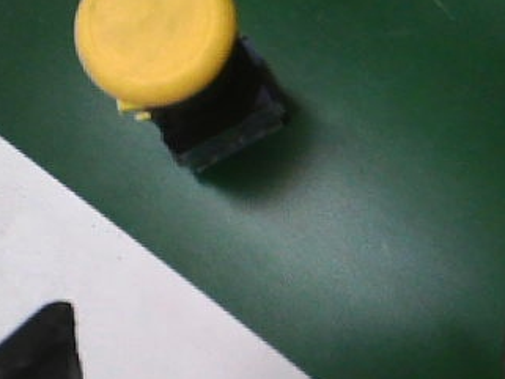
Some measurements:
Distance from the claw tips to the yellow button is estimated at 85 mm.
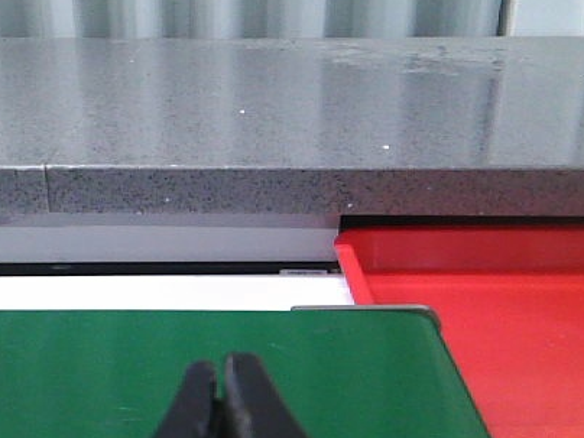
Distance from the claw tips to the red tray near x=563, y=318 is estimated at 441 mm.
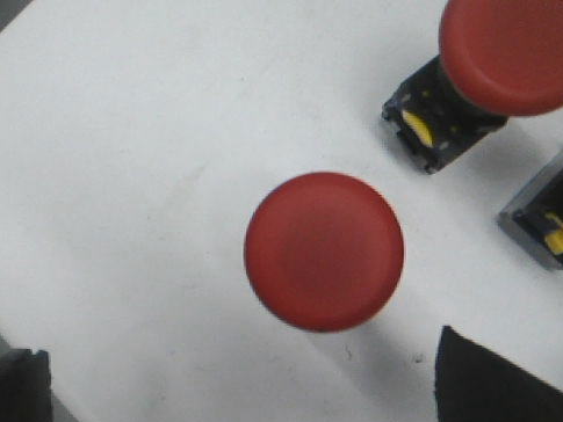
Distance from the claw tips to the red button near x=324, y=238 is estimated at 48 mm.
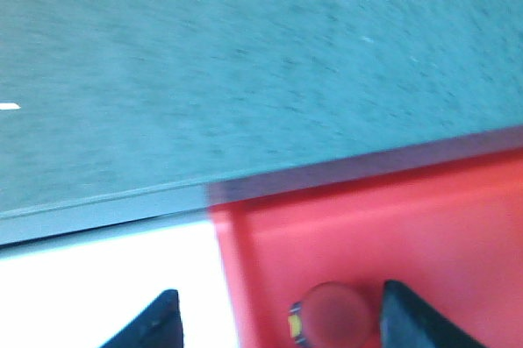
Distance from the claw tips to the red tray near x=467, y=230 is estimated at 230 mm.
